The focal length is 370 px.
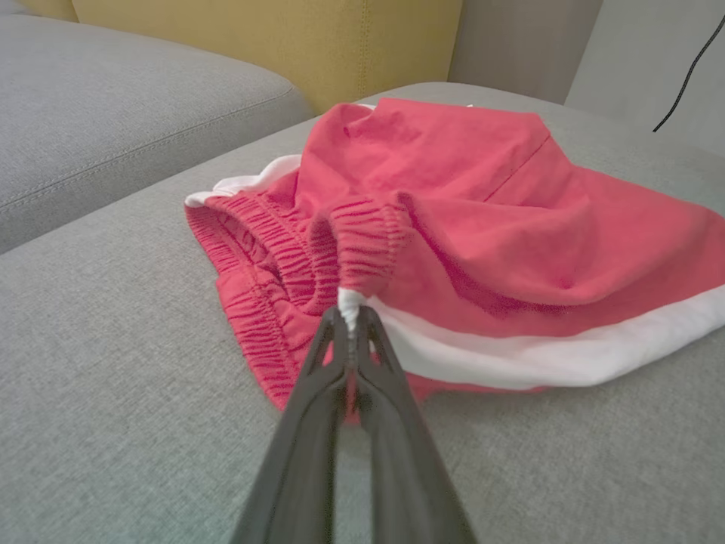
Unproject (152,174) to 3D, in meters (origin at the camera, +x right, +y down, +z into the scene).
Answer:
(-0.242, -0.113, 0.419)

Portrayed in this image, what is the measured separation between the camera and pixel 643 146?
0.36 metres

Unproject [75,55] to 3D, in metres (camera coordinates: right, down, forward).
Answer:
(-0.432, -0.327, 0.535)

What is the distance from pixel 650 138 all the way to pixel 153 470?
49.7cm

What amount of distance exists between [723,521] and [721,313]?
112mm

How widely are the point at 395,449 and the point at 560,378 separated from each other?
0.10 meters

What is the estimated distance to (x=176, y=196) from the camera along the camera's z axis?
0.25m

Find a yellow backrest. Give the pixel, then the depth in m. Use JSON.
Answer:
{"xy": [281, 45], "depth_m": 0.630}

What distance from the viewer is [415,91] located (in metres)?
0.47

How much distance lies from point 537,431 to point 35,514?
0.560 feet

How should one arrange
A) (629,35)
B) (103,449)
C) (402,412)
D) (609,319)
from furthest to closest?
(629,35) > (609,319) > (103,449) > (402,412)

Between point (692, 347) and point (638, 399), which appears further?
point (692, 347)

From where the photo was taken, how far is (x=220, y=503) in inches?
4.29

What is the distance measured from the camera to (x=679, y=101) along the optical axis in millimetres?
807

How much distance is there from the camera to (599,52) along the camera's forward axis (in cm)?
83.6

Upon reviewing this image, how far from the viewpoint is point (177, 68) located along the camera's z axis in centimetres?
52.5

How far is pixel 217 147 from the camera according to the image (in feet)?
1.58

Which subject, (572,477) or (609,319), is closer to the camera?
(572,477)
